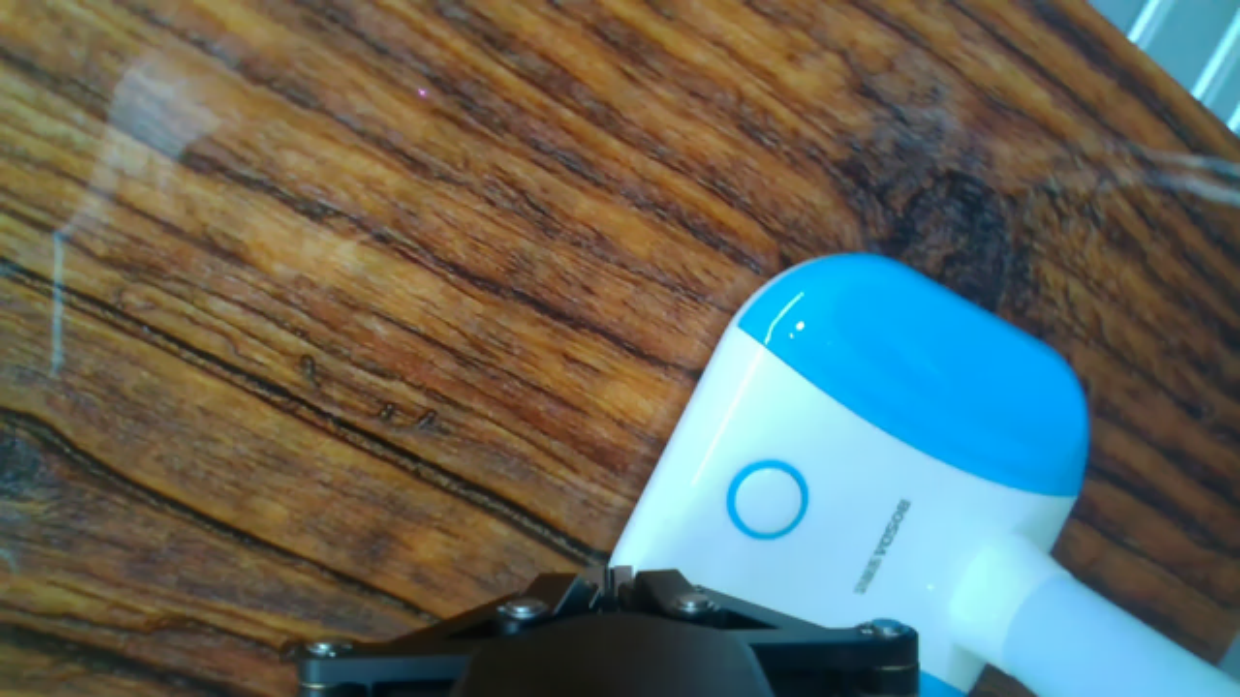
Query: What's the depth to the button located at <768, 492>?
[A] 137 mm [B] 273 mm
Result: [B] 273 mm
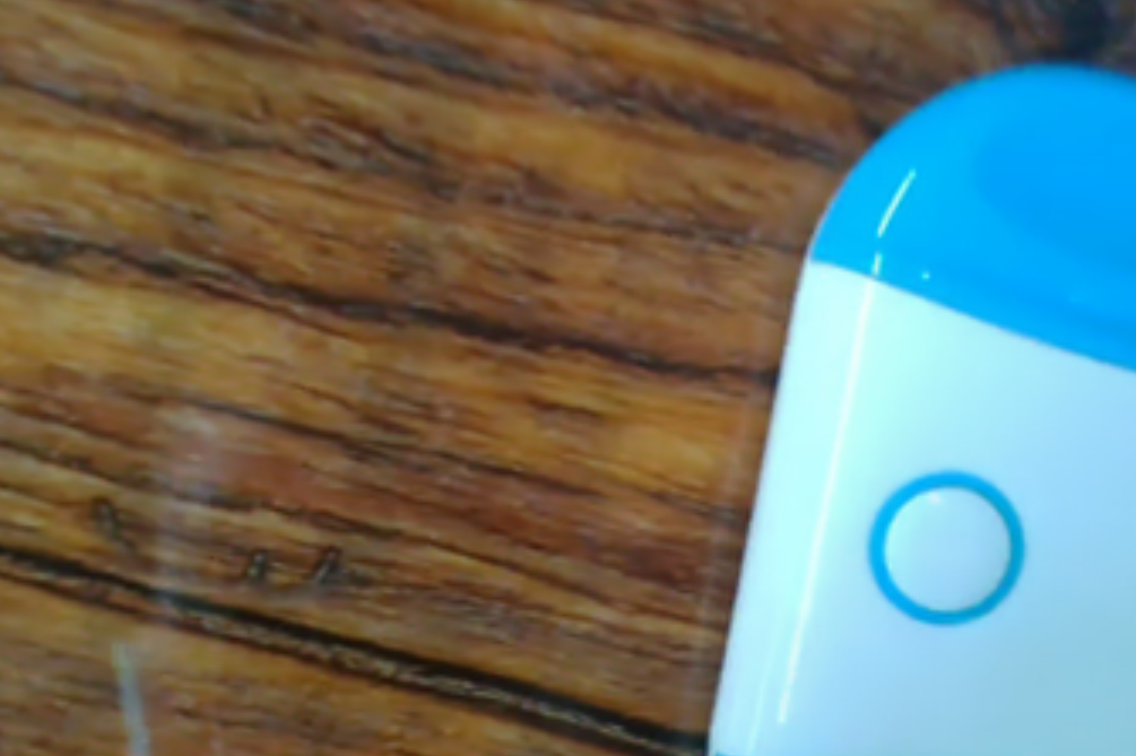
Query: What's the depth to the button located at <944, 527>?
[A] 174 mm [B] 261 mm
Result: [B] 261 mm
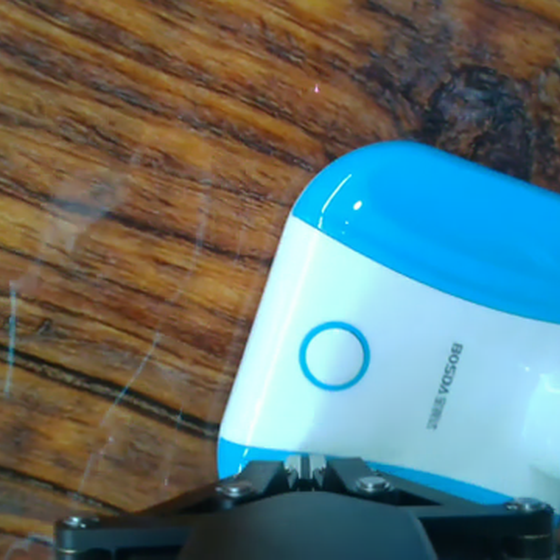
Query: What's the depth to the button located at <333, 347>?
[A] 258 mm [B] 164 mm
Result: [A] 258 mm
